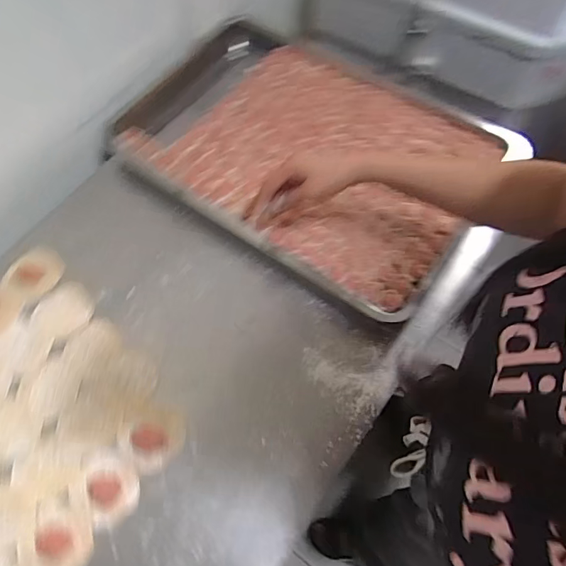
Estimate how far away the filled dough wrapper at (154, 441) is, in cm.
55.4
